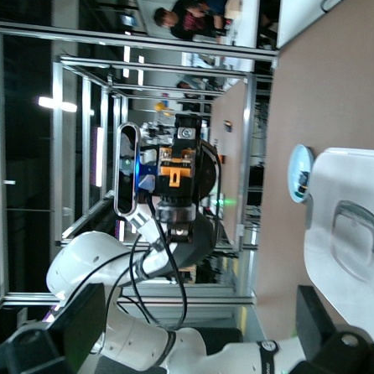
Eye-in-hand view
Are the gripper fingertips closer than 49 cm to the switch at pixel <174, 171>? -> Yes.
